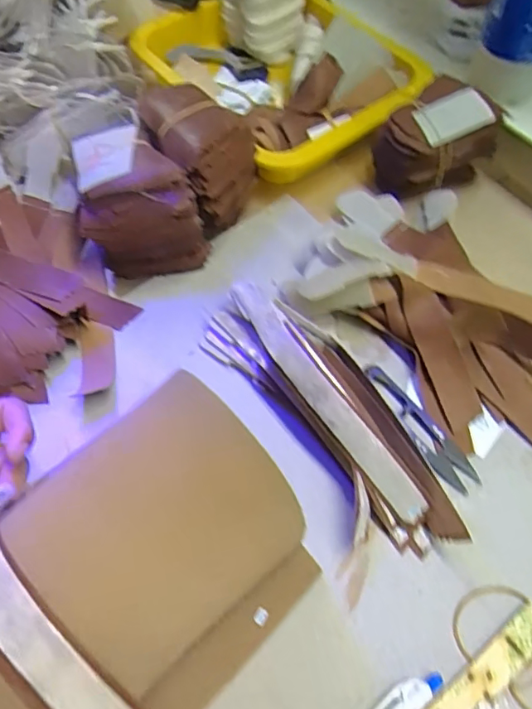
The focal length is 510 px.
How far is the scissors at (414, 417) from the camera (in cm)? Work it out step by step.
Edge pixels: (373, 365), (479, 485)
Actual span across the view: about 10.7 cm
Span in the image = sqrt((479 - 373)^2 + (485 - 365)^2) = 160 px
Depth = focal length * actual span / span in the image = 510 * 10.7 / 160 = 34.1 cm
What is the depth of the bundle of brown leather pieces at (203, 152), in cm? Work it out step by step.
Edge pixels: (151, 85), (232, 225)
Actual span across the view: about 13.2 cm
Span in the image = sqrt((232 - 151)^2 + (225 - 85)^2) = 162 px
Depth = focal length * actual span / span in the image = 510 * 13.2 / 162 = 41.6 cm
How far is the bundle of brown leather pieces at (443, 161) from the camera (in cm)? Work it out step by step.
Edge pixels: (373, 145), (497, 144)
Actual span across the view: about 10.4 cm
Span in the image = sqrt((497 - 373)^2 + (145 - 144)^2) = 124 px
Depth = focal length * actual span / span in the image = 510 * 10.4 / 124 = 42.8 cm
